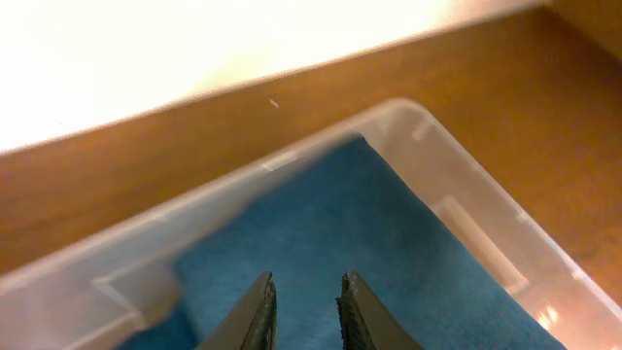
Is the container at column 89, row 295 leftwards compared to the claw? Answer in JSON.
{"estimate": true}
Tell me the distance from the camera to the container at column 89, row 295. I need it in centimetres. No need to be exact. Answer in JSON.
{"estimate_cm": 24}
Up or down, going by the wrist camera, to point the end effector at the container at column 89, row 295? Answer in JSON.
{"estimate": "down"}
